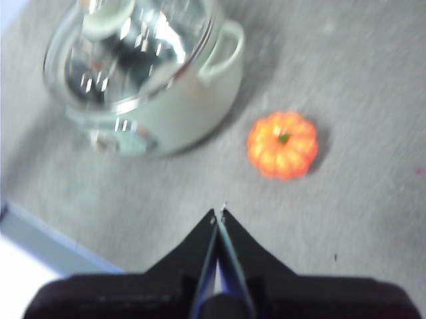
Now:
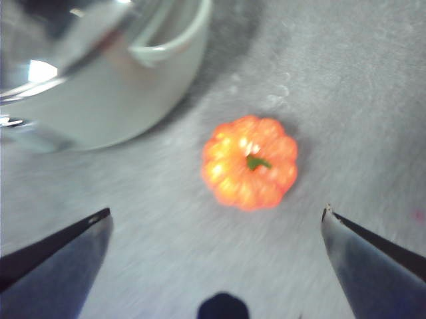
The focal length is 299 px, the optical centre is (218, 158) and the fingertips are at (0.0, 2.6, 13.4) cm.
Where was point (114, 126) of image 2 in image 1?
[185, 129]
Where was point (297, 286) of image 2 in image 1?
[330, 233]
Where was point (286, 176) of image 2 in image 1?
[308, 146]
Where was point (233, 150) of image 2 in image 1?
[268, 133]
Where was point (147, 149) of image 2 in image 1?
[205, 152]
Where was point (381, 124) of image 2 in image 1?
[379, 112]
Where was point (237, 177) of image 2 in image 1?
[273, 151]
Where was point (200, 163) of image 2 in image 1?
[246, 153]
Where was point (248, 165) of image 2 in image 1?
[280, 141]
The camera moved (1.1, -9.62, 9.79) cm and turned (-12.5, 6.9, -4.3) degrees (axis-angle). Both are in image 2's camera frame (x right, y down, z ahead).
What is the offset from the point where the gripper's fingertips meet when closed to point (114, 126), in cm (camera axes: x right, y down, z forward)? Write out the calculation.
In image 1: (185, 129)
Lens distortion: small
With the camera's turn undone = (185, 129) rotated by (12.5, -6.9, 4.3) degrees = (150, 55)
Parallax in y = 55 - 126 = -71 px
Pixels from centre = 55 - 158 = -103 px
Depth = (focal length · move down - pixels from centre · move ahead) / parallax = (299 · (-9.62) - (-103) · 9.79) / (-71) = (-2876.38 - (-1008.37)) / (-71) = -1868.01 / (-71) = 26.3 cm
Right of the camera = (x - centre x) · depth / focal length = (114 - 218) · 26.3 / 299 = -9.1 cm
Down from the camera = (y - centre y) · depth / focal length = (126 - 158) · 26.3 / 299 = -2.8 cm
From the fingertips = (right, down, depth) - fingertips = (-9.1, -2.8, 26.3) - (0.0, 2.6, 13.4) = (-9.1, -5.4, 12.9) cm
Would closing now pinch that exact spot? no
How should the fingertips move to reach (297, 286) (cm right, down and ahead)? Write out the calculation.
In image 1: (330, 233)
Lens distortion: small
With the camera's turn undone = (330, 233) rotated by (12.5, -6.9, 4.3) degrees = (285, 171)
Parallax in y = 171 - 286 = -115 px
Pixels from centre = 171 - 158 = 13 px
Depth = (focal length · move down - pixels from centre · move ahead) / parallax = (299 · (-9.62) - 13 · 9.79) / (-115) = (-2876.38 - 127.27) / (-115) = -3003.65 / (-115) = 26.1 cm
Right of the camera = (x - centre x) · depth / focal length = (297 - 218) · 26.1 / 299 = 6.9 cm
Down from the camera = (y - centre y) · depth / focal length = (286 - 158) · 26.1 / 299 = 11.2 cm
From the fingertips = (right, down, depth) - fingertips = (6.9, 11.2, 26.1) - (0.0, 2.6, 13.4) = (6.9, 8.6, 12.7) cm
Would closing now pinch that exact spot? no
